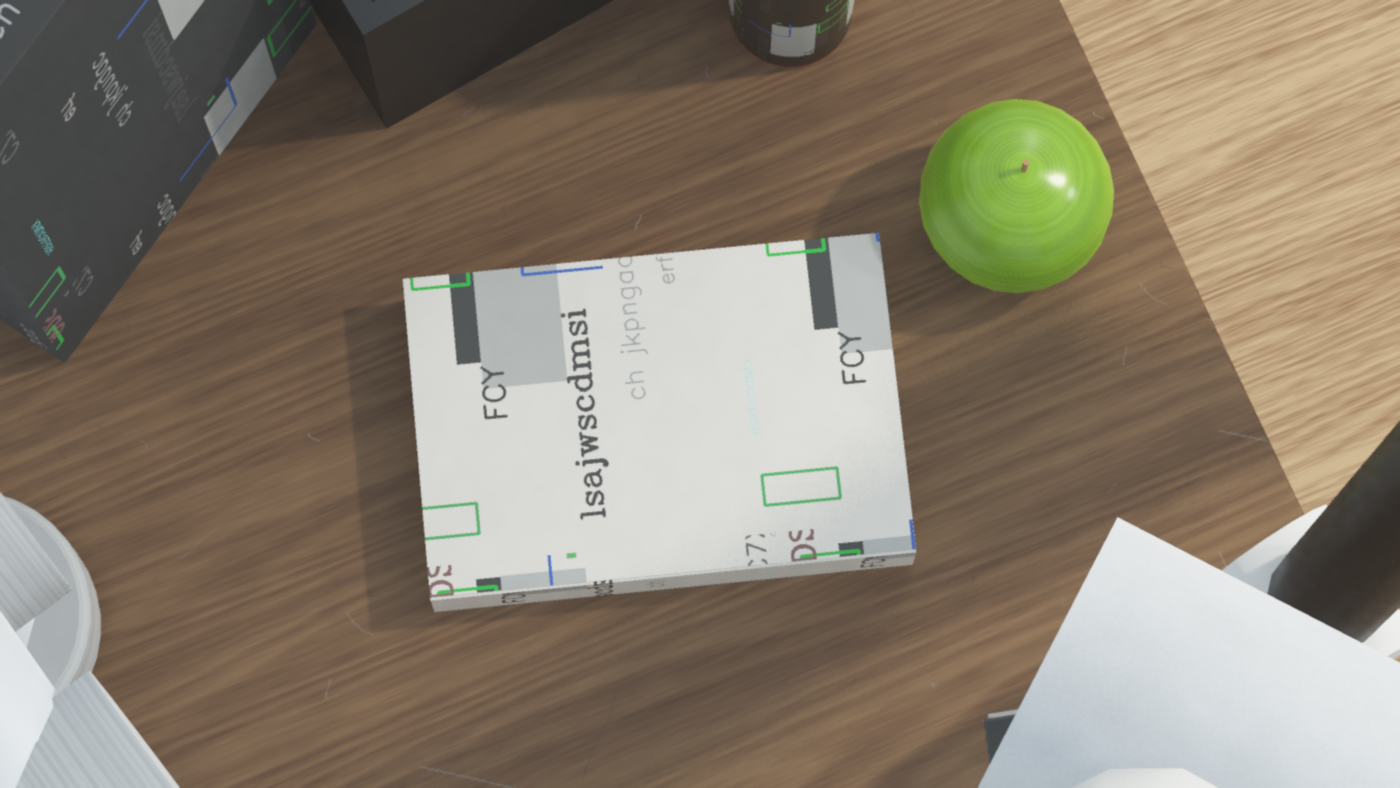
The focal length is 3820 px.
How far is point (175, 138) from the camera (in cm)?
155.4
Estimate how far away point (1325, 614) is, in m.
1.36
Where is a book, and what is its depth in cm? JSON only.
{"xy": [657, 422], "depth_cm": 156.8}
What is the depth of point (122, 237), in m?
1.57
